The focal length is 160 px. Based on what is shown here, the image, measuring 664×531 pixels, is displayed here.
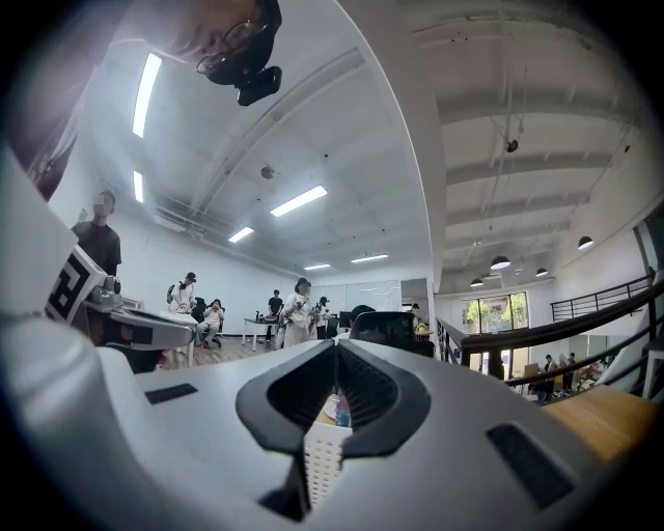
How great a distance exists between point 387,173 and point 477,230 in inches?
146.06

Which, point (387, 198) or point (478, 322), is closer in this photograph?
point (387, 198)

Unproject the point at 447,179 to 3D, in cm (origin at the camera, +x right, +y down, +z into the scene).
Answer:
(225.4, -170.6, 259.3)

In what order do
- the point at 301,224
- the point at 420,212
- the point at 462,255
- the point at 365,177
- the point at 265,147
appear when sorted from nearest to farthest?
the point at 265,147
the point at 365,177
the point at 420,212
the point at 301,224
the point at 462,255

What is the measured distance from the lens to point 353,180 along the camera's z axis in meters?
2.96

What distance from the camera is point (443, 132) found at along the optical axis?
5.754 ft

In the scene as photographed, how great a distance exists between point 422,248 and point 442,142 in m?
4.82

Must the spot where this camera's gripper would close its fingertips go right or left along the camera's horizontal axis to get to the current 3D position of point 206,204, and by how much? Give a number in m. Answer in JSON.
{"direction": "left", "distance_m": 3.300}

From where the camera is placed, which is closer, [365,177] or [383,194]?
[365,177]

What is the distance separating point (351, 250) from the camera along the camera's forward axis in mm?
6215

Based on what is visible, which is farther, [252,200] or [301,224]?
[301,224]

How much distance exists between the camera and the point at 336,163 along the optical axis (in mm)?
2557

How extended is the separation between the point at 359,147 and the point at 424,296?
14.763 ft

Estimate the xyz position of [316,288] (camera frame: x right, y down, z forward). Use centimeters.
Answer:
(-86.4, 109.4, 664.8)

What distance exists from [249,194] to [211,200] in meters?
0.98

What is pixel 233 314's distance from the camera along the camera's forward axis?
4494 millimetres

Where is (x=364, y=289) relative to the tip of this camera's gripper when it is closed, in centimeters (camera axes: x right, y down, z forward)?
(103.0, 93.0, 561.6)

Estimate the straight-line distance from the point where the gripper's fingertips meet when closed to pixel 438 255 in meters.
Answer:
3.06

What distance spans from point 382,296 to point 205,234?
603.9cm

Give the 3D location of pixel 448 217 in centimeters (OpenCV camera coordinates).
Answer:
(309.8, -128.4, 373.9)

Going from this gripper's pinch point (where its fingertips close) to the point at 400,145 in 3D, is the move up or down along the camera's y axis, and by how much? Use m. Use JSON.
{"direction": "up", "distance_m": 1.981}

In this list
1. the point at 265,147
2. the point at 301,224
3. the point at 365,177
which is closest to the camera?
the point at 265,147

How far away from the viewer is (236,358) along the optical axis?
2.65 meters

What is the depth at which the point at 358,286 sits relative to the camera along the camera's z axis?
5.89 meters

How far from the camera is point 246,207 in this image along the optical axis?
146.64 inches

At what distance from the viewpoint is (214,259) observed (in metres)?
4.22

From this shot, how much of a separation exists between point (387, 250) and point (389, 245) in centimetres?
21.2
